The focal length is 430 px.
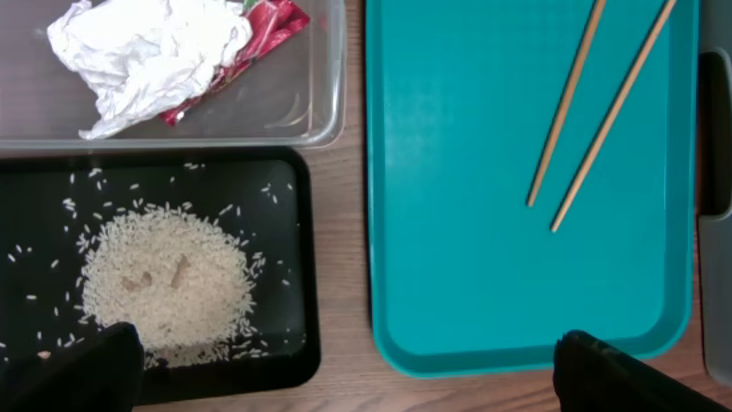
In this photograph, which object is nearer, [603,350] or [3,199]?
[603,350]

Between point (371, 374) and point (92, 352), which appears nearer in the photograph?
point (92, 352)

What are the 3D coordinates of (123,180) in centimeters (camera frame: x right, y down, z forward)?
(-19.3, -2.0, 33.6)

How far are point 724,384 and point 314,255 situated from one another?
0.436m

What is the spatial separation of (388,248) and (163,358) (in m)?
0.208

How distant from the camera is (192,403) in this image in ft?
1.190

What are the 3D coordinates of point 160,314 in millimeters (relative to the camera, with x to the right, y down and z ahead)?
(-168, 88, 348)

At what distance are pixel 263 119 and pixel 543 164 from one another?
24.8 cm

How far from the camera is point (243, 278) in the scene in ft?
1.174

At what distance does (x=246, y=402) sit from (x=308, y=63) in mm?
291

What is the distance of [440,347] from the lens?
393mm

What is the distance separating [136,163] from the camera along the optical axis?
1.092 ft

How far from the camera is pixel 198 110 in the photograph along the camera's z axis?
0.341 meters

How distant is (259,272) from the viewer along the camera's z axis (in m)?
0.360

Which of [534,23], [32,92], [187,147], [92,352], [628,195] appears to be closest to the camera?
[92,352]

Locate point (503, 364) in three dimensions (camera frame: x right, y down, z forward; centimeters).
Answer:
(12.2, 14.1, 39.2)

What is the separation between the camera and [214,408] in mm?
366

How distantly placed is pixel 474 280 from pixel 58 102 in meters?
0.373

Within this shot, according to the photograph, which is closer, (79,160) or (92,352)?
(92,352)

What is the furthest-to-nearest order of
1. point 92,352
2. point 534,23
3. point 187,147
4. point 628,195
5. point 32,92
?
point 628,195, point 534,23, point 32,92, point 187,147, point 92,352

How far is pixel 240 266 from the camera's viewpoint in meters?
0.357

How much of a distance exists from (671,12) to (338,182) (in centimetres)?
34.6

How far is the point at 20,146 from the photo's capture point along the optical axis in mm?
286
